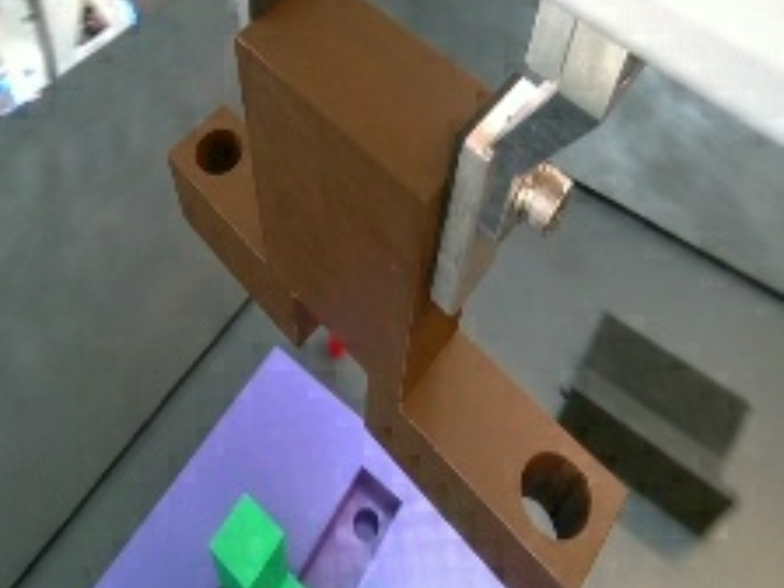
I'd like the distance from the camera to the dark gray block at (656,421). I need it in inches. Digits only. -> 17.7
